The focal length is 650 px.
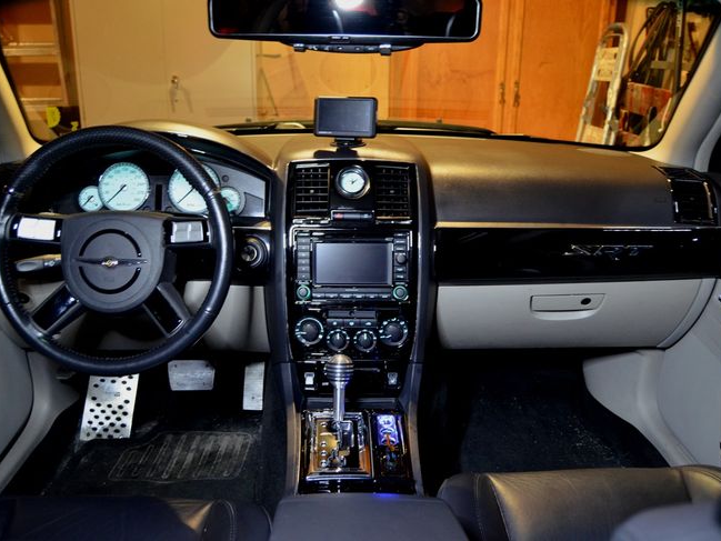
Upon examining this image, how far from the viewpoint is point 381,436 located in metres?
1.78

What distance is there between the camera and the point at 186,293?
203 centimetres

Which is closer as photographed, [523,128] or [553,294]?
[553,294]

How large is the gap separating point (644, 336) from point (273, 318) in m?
1.29

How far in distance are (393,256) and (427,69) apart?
136 inches

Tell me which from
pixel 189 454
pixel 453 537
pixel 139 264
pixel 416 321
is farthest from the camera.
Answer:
pixel 189 454

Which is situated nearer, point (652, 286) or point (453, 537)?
point (453, 537)

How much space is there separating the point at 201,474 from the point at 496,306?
1.23 meters

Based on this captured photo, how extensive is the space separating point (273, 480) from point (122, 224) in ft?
3.61

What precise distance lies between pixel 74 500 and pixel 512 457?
1.75 m

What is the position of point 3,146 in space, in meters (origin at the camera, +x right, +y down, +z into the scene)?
(-1.14, -0.40, 2.05)

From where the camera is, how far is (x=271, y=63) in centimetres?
508

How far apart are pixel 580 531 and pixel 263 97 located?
4.61 meters

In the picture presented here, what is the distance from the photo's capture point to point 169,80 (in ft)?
16.7

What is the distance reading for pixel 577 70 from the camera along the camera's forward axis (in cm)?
549

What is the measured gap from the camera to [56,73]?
448cm

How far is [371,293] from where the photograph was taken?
6.11 feet

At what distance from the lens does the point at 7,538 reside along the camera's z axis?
1.06 m

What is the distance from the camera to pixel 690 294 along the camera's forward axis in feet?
7.03

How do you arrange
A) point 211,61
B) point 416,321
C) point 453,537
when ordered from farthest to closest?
point 211,61
point 416,321
point 453,537

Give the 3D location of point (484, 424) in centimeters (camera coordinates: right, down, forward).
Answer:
(51, 63, 268)

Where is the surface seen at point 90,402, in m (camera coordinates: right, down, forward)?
(-1.08, 0.53, 2.59)

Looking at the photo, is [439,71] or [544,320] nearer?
[544,320]
